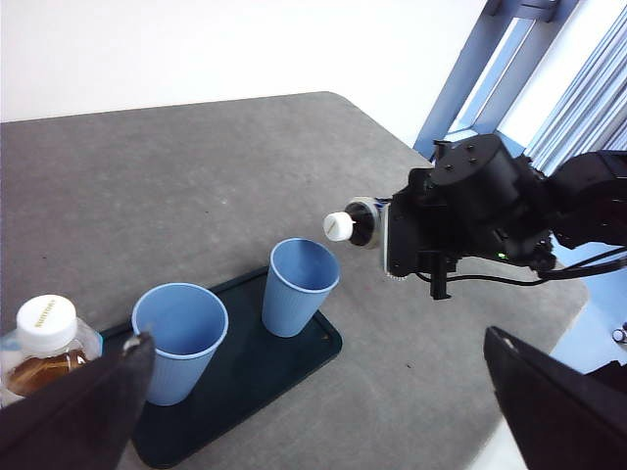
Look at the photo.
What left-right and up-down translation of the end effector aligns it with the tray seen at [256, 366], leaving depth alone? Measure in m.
0.077 m left, then 0.257 m down.
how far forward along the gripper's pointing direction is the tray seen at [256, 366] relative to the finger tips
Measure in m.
Approx. 0.331 m.
